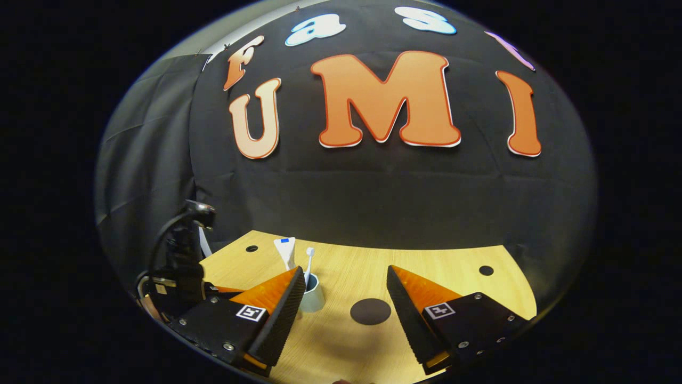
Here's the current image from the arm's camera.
the cup at (312, 300) camera distance = 0.309m
z offset the surface at (284, 108) from the coaster at (371, 311) = 0.148m
the surface at (371, 70) vs the surface at (306, 200) nearer = the surface at (371, 70)
depth of the surface at (372, 293) = 0.385m
distance from camera to the surface at (384, 142) = 0.413m
the surface at (270, 91) depth estimate = 0.456m
camera range to the surface at (217, 142) = 0.653m
